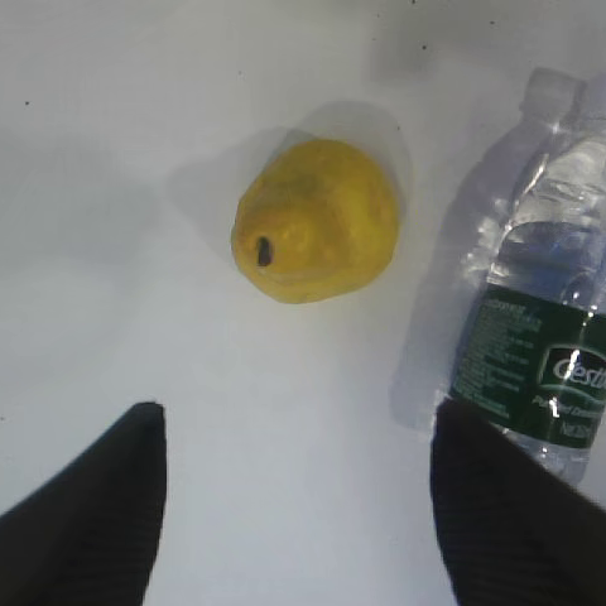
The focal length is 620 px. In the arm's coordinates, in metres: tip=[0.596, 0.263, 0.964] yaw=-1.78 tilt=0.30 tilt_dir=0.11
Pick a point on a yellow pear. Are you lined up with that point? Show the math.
Yellow pear: pixel (316, 230)
Going straight down, the gripper lands at: (330, 312)
Gap right in the image ≈ -0.004 m
Gap up in the image ≈ 0.041 m
Image right, in the arm's axes = (cos(yaw), sin(yaw)) = (cos(-1.78), sin(-1.78)) = (-0.208, -0.978)
Image up, in the arm's axes = (-sin(yaw), cos(yaw)) = (0.978, -0.208)
Move = gap right * image right + gap up * image up = -0.004 * (-0.208, -0.978) + 0.041 * (0.978, -0.208) = (0.041, -0.005) m
Target = tip + move = (0.596, 0.263) + (0.041, -0.005) = (0.637, 0.258) m
Distance to move = sqrt(0.041^2 + (-0.005)^2) = 0.041 m
Lined up (within 0.02 m)? 0.041 >= 0.02, so no
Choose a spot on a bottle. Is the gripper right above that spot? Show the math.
Bottle: pixel (568, 274)
Going straight down, the gripper lands at: (330, 312)
Gap right in the image ≈ 0.095 m
Gap up in the image ≈ 0.024 m
Image right, in the arm's axes = (cos(yaw), sin(yaw)) = (cos(-1.78), sin(-1.78)) = (-0.208, -0.978)
Image up, in the arm's axes = (-sin(yaw), cos(yaw)) = (0.978, -0.208)
Move = gap right * image right + gap up * image up = 0.095 * (-0.208, -0.978) + 0.024 * (0.978, -0.208) = (0.004, -0.098) m
Target = tip + move = (0.596, 0.263) + (0.004, -0.098) = (0.600, 0.165) m
Distance to move = sqrt(0.004^2 + (-0.098)^2) = 0.098 m
Lined up (within 0.02 m)? 0.098 >= 0.02, so no
